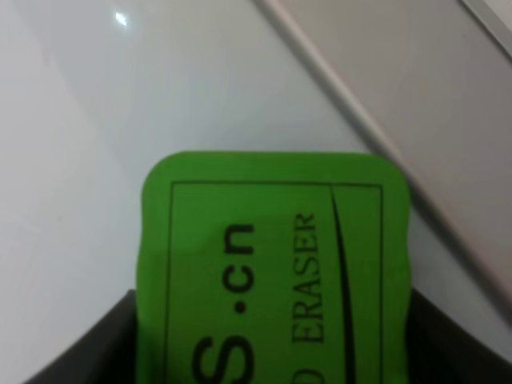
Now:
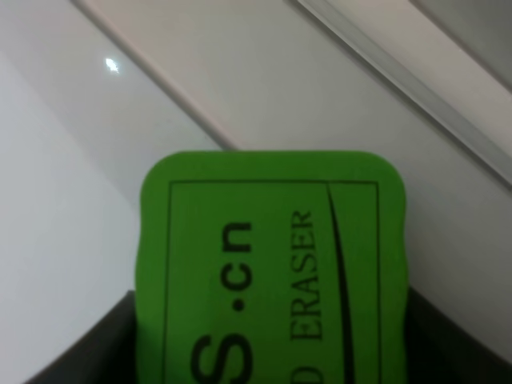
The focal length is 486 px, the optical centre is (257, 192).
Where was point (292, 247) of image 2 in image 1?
moved
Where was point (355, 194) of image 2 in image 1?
moved
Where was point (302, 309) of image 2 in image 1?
moved
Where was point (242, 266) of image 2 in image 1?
moved
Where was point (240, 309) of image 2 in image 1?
moved
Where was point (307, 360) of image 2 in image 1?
moved
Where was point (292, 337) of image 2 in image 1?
moved
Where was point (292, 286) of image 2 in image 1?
moved
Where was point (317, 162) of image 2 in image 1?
moved
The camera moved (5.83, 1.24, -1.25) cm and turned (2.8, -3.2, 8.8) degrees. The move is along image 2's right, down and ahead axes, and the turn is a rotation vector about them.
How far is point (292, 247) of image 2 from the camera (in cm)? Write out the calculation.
Match in image 1: it moved, so can't triangulate
Depth by eye ≈ 9.6 cm
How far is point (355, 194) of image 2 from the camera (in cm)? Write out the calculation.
Match in image 1: it moved, so can't triangulate
Depth by eye ≈ 9.7 cm
